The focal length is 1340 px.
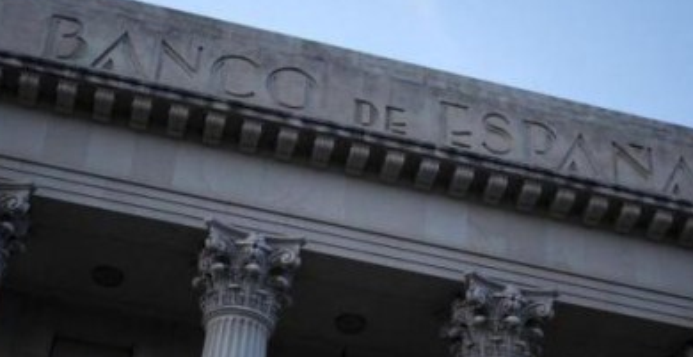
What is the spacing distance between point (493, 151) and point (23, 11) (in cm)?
879

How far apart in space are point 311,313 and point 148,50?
18.3 ft

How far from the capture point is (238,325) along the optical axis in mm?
21532

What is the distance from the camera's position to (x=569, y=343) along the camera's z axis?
2489 centimetres

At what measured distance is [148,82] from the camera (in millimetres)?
22645

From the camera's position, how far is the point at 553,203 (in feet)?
79.0

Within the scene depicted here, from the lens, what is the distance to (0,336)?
2430 centimetres

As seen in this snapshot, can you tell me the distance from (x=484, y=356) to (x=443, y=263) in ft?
5.90

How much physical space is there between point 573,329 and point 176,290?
7.22 meters

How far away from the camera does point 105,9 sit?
79.7 ft

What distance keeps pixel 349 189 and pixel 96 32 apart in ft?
17.3

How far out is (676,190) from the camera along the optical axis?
25503 millimetres

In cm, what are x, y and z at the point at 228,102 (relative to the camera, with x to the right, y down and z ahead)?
(-201, -130, 2282)

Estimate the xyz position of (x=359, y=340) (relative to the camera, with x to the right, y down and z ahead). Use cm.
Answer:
(25, 305, 2531)

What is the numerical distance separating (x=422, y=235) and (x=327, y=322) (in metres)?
2.76

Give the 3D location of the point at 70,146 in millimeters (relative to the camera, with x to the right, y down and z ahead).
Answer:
(-4660, -541, 22570)

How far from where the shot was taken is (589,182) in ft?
78.8

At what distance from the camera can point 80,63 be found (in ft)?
76.3
